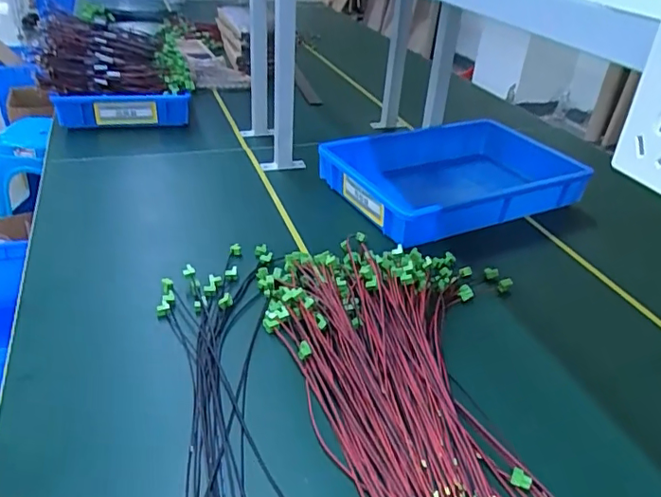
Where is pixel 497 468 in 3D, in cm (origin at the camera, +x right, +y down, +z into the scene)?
(16.6, 21.8, 54.4)

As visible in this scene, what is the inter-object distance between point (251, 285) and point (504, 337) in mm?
340

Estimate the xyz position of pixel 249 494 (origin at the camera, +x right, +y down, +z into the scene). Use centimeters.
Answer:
(-7.4, 22.3, 49.8)

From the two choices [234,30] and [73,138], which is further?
[234,30]

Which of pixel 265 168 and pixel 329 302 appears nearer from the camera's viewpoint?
pixel 329 302

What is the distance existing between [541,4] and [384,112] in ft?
2.426

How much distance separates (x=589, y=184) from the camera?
1.033 m

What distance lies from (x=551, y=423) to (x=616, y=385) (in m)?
0.090

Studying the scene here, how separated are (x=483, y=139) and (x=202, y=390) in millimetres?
842

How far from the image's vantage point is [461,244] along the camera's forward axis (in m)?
0.932

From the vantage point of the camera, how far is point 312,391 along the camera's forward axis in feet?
1.987

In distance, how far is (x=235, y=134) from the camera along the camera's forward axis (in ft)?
3.670

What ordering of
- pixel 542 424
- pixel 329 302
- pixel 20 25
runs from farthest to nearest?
1. pixel 20 25
2. pixel 329 302
3. pixel 542 424

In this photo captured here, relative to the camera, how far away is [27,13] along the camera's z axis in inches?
86.78

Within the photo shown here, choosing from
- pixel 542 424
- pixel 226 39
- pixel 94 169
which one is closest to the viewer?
pixel 542 424

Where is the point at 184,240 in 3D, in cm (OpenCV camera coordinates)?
(-27.6, -1.5, 103.5)

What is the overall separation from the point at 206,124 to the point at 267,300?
0.505 m

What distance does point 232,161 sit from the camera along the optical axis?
3.601 feet

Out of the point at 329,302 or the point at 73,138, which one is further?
the point at 73,138

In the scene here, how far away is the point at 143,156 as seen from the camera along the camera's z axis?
1029mm

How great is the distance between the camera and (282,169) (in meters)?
1.073

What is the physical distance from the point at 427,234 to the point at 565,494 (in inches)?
17.65

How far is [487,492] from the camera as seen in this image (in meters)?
0.518
